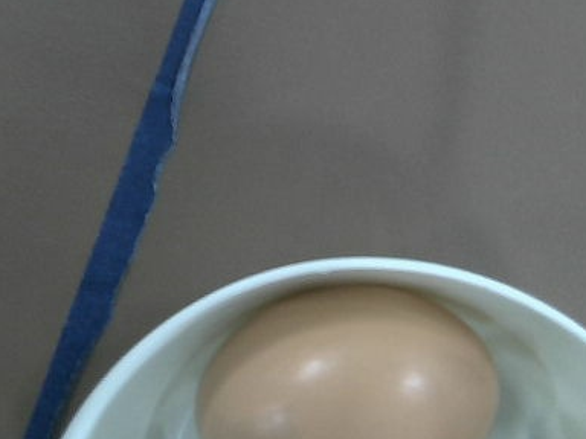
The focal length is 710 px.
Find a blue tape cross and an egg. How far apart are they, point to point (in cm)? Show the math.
Blue tape cross: pixel (132, 200), depth ≈ 17.3 cm
Egg: pixel (348, 398), depth ≈ 13.7 cm
Difference across the image ≈ 6.1 cm
Depth difference = 17.3 - 13.7 = 3.6 cm
Distance = sqrt(difference across the image^2 + depth difference^2) = sqrt(6.1^2 + 3.6^2) = 7.1 cm
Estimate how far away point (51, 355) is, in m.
0.172
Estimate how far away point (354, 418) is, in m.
0.137
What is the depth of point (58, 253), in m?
0.173
